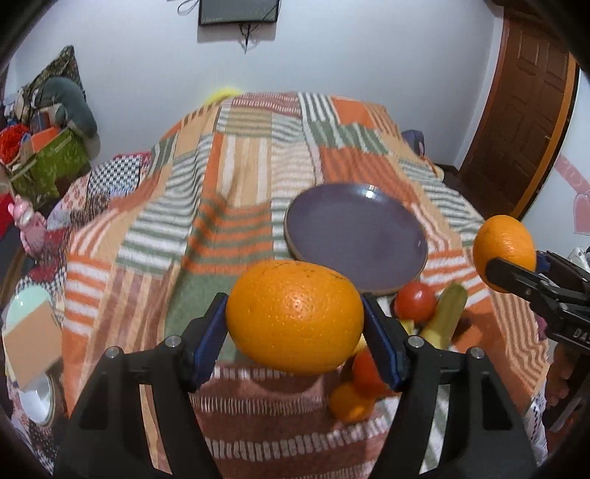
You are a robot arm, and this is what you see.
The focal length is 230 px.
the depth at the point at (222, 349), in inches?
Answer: Somewhere near 7.1 in.
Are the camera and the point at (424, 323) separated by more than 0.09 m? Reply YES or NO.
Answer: YES
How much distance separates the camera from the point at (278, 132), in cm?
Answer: 45.0 cm, roughly.
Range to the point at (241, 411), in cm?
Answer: 13.9 cm or so.
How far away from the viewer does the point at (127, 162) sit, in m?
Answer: It's 0.579 m away.
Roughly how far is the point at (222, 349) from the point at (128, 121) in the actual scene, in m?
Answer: approx 1.439 m
